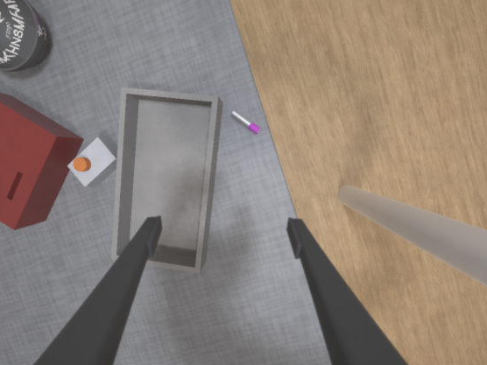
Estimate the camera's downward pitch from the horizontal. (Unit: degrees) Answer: 84
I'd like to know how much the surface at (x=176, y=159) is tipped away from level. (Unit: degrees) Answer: 0
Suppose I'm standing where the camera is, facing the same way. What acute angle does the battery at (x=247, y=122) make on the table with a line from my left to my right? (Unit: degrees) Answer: 36
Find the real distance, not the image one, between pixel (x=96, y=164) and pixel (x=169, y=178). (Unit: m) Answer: 0.099
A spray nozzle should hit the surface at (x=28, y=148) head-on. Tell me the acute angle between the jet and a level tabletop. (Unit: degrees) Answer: 90
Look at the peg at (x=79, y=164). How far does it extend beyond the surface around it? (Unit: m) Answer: 0.011
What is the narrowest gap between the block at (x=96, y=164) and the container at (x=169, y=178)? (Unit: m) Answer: 0.007
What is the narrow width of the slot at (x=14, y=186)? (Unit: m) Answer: 0.009
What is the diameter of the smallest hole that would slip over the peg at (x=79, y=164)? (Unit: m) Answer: 0.019
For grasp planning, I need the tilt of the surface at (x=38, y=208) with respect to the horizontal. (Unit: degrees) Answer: 90
